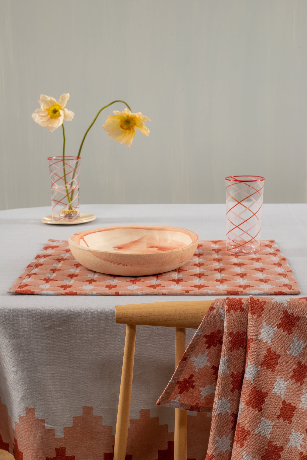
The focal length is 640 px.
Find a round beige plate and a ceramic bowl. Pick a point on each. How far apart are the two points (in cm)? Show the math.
Round beige plate: pixel (72, 222), depth ≈ 133.7 cm
Ceramic bowl: pixel (134, 249), depth ≈ 112.5 cm
Offset across the image ≈ 14.3 cm
Depth offset = 133.7 − 112.5 = 21.2 cm
Distance = √(offset across the image² + depth offset²) = √(14.3² + 21.2²) = 25.6 cm
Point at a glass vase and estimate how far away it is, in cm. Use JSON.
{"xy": [243, 213], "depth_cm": 111.1}
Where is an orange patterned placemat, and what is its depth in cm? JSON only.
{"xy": [177, 281], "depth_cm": 99.1}
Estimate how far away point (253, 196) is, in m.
1.103
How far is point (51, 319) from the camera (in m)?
0.906
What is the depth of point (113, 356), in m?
0.917
